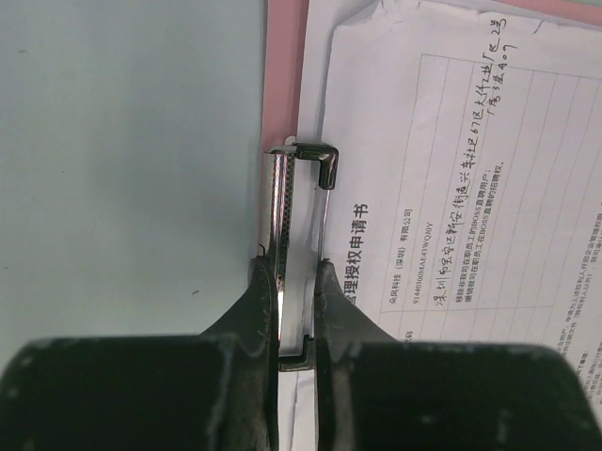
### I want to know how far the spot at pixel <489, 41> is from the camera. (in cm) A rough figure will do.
Approx. 14 centimeters

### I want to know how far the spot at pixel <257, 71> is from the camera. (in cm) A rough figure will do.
Approx. 13 centimeters

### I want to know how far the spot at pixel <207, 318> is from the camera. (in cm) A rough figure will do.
Approx. 16 centimeters

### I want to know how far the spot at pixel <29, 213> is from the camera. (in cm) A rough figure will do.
Approx. 13 centimeters

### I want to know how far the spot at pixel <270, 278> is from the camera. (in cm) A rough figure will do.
Approx. 13 centimeters

